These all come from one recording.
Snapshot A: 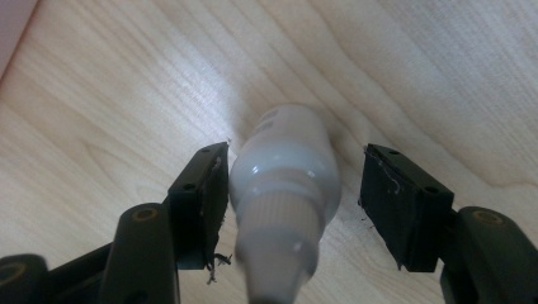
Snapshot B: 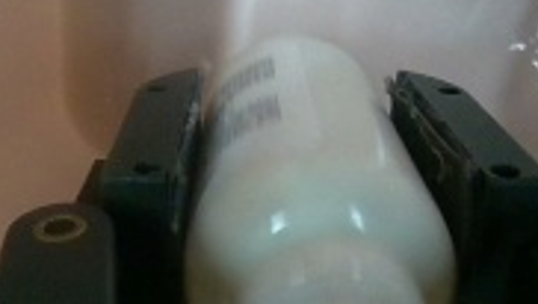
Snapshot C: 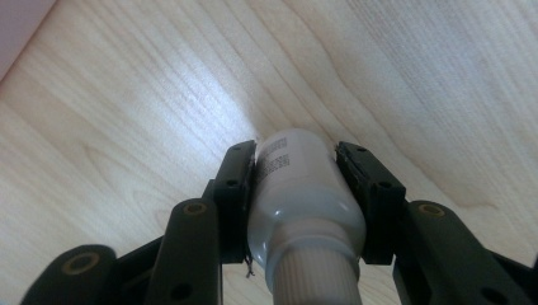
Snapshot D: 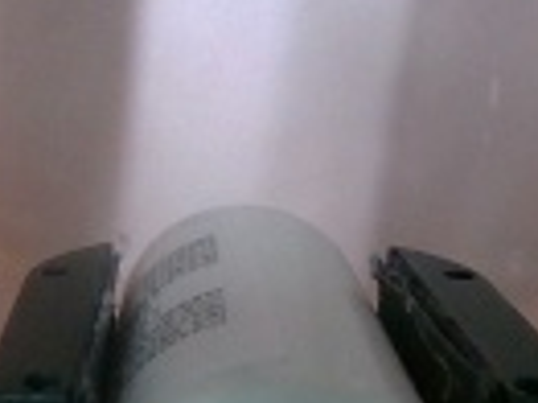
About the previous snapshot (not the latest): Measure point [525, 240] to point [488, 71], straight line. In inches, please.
3.6 in

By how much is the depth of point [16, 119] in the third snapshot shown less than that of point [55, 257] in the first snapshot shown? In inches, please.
1.1 in

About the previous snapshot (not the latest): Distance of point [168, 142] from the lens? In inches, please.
5.1 in

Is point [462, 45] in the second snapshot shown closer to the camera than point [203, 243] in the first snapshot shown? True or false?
False

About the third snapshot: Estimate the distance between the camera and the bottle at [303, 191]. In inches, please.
2.8 in

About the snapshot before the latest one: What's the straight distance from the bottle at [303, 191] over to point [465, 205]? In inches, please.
4.3 in

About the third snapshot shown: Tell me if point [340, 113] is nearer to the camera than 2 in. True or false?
False

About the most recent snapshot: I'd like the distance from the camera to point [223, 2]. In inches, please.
7.6 in

